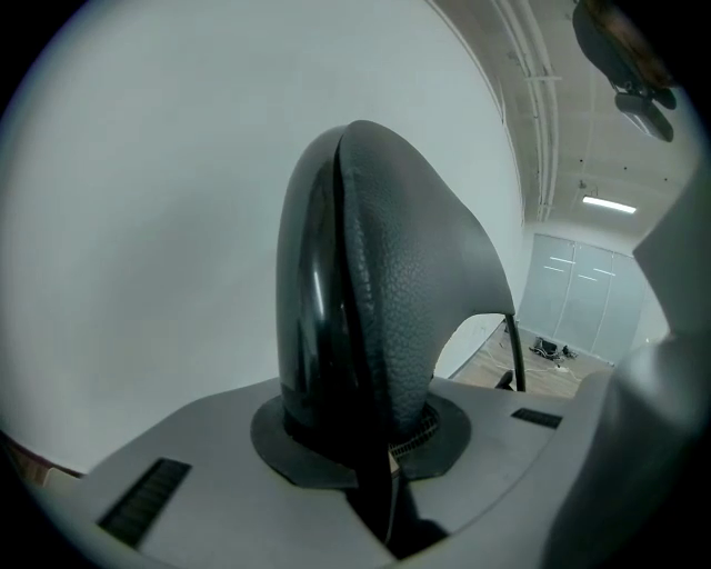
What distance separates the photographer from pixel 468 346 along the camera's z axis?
1.015 metres

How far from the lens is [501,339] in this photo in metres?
1.882

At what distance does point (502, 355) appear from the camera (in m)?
1.437
